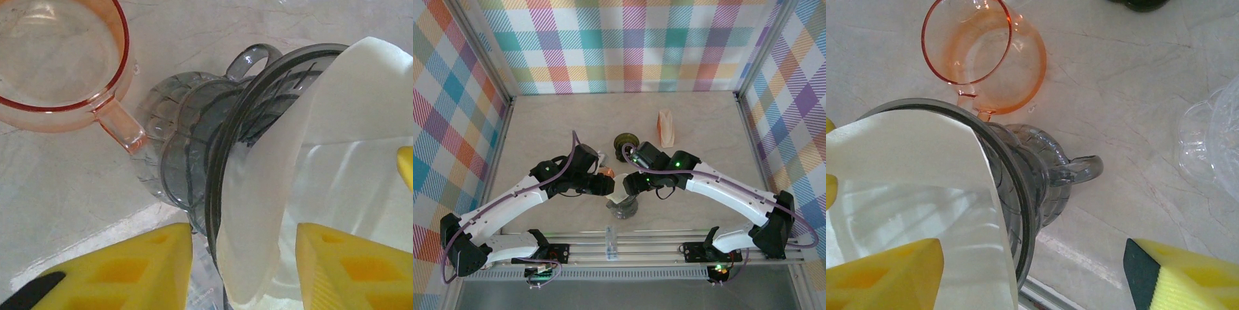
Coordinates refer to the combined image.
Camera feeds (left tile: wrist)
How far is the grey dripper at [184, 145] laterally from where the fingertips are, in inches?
Just about 1.2 in left.
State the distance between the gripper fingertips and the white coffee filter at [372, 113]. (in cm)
That's about 7.5 cm.
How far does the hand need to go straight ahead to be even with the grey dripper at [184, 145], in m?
I'd say 0.073 m.
